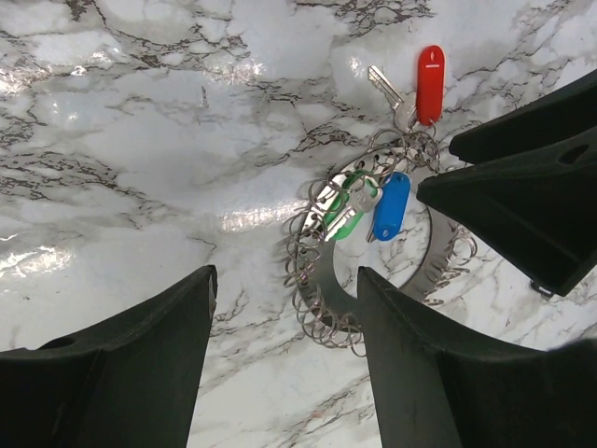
- Lateral offset direction of the red key at (432, 61) relative to the TCP: left or right?
- Right.
- Is the blue key at (390, 210) less than 10in from the gripper's fingertips?
- Yes.
- How far away along the pointing direction is the red key at (432, 61) from the gripper fingertips (inches)?
- 5.7in.
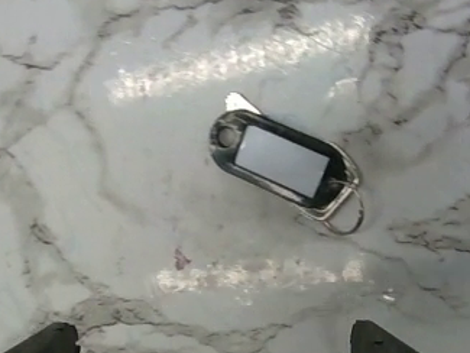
- Lateral offset direction of the black key tag relative to the TCP: left or right?
- Right.
- How far away along the pointing direction is the black key tag from the gripper fingertips (inches)?
- 2.5in.
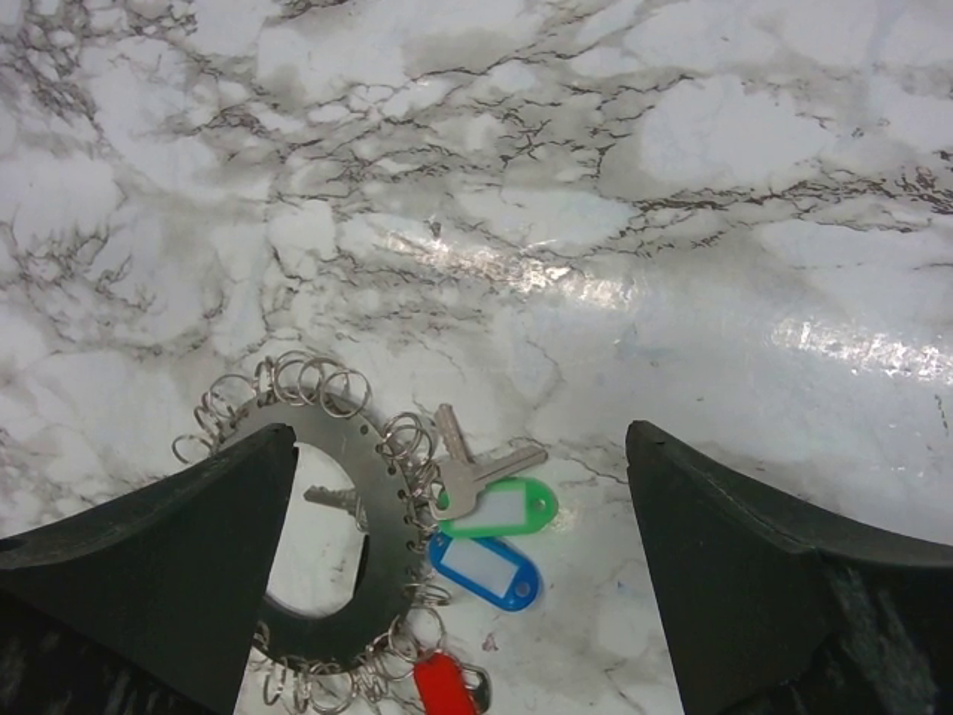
- Lateral offset direction of the red key relative to the TCP: left or right?
- Left.
